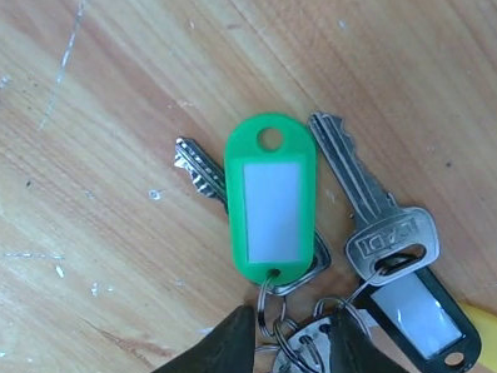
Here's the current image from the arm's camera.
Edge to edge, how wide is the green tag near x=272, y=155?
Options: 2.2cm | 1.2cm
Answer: 2.2cm
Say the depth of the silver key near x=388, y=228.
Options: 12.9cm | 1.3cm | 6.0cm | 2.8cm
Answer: 12.9cm
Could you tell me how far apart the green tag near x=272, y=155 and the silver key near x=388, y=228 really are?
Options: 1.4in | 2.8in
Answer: 1.4in
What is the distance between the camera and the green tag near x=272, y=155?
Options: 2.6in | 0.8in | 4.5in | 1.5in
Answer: 4.5in
